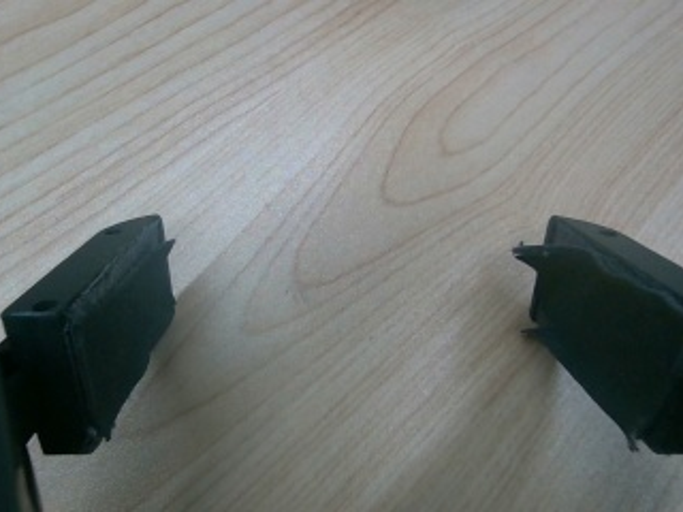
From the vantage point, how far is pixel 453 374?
9.7 centimetres

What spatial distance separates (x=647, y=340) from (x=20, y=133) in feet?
0.47

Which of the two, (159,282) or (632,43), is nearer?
(159,282)

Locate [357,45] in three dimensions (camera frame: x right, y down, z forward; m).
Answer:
(0.004, -0.061, 0.135)

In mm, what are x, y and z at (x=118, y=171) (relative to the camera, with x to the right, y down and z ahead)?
(-56, -21, 113)

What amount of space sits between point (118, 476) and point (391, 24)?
13.6 centimetres

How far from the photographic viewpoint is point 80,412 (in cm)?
6.2

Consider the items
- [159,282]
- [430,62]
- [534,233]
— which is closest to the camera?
[159,282]

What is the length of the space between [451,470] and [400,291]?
37 mm

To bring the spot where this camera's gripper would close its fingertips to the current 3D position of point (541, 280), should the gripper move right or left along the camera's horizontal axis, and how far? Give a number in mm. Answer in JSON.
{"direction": "right", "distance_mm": 34}

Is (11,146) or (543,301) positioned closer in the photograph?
(543,301)

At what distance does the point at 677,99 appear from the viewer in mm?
131

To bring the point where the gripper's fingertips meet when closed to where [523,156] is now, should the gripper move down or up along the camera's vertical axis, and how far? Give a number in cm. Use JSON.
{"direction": "up", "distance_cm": 2.7}

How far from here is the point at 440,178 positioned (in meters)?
0.12

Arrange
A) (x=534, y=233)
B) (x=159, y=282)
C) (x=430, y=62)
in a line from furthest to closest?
1. (x=430, y=62)
2. (x=534, y=233)
3. (x=159, y=282)

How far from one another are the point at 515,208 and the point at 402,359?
0.155ft

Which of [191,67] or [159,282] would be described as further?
[191,67]

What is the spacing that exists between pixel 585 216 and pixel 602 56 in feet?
0.18

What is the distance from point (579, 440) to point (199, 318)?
8.1 cm

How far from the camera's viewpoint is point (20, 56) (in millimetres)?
128

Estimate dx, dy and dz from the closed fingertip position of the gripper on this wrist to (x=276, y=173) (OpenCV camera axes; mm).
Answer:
(-21, -22, 3)

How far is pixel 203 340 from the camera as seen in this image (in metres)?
0.10

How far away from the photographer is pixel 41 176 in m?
0.11

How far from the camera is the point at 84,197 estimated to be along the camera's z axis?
0.11 m

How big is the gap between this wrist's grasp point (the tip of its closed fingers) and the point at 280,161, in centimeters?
3.3

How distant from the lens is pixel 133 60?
5.08 inches

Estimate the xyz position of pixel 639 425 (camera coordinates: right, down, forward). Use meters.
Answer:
(0.044, 0.025, 0.071)
